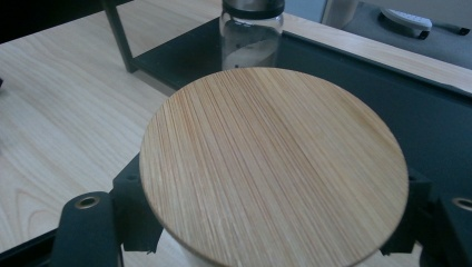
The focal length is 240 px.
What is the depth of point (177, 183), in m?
0.067
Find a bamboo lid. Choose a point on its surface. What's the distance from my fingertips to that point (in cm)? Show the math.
Where the fingertips would meet: at (254, 147), depth ≈ 11.2 cm
Bamboo lid: at (273, 167), depth ≈ 7.0 cm
Forward = object depth − fingertip depth = 7.0 − 11.2 = -4.2 cm
Right of the fingertips ≈ 0.2 cm
Down from the fingertips ≈ 0.3 cm
Total distance = √(forward² + right² + down²) = √((-4.2)² + 0.2² + 0.3²) = 4.2 cm
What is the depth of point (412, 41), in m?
1.657
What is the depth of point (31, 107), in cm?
24.7
